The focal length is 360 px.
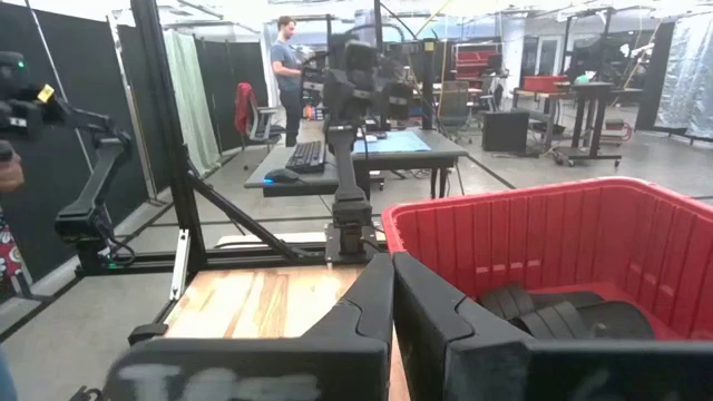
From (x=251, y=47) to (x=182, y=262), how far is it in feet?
15.738

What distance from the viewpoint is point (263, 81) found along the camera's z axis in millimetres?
5024

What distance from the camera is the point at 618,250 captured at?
629mm

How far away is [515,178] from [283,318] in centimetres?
343.7

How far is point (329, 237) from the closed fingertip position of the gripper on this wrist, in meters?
0.795

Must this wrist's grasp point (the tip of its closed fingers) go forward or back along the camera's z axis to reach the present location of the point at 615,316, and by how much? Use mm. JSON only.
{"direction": "forward", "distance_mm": 408}

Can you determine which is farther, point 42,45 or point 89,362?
point 42,45

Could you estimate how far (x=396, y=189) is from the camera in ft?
11.820

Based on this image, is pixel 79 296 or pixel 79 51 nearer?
pixel 79 296

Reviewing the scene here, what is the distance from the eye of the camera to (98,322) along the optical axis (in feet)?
6.455

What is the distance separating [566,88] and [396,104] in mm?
4148

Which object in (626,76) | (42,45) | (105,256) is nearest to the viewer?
(105,256)

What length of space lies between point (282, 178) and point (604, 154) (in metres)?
4.359

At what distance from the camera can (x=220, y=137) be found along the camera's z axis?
508.8 centimetres

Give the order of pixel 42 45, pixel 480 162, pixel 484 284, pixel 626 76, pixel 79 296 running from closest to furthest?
pixel 484 284 < pixel 79 296 < pixel 42 45 < pixel 480 162 < pixel 626 76

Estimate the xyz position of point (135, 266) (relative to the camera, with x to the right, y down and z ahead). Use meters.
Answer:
(-0.516, 0.147, 0.833)

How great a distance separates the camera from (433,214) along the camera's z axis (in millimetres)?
611

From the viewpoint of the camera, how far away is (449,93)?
4.986 m

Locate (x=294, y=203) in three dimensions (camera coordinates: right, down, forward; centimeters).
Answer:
(-61.1, 0.1, 349.2)

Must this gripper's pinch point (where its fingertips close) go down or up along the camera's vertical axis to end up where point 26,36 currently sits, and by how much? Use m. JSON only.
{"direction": "up", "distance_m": 1.168}

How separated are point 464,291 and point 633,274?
280 millimetres

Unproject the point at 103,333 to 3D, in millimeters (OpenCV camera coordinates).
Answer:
(-1337, 683, 1880)

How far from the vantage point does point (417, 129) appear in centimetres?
163.2

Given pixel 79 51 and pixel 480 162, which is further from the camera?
pixel 480 162

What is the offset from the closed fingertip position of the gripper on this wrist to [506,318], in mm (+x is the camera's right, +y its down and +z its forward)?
(212, 154, 433)

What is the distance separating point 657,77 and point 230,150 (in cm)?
595.5

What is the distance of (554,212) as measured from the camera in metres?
0.620
